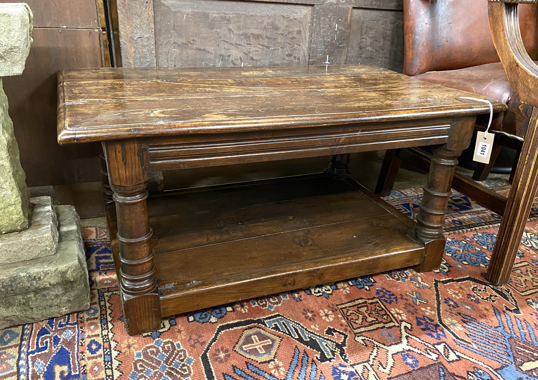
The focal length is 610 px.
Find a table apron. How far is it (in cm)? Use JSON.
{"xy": [290, 145], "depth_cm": 109.8}
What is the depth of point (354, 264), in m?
1.29
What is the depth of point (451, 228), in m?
1.59
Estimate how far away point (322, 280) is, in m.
1.27
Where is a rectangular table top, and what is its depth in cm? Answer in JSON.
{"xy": [245, 100], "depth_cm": 115.8}
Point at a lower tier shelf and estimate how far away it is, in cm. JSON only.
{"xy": [270, 238], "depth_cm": 134.6}
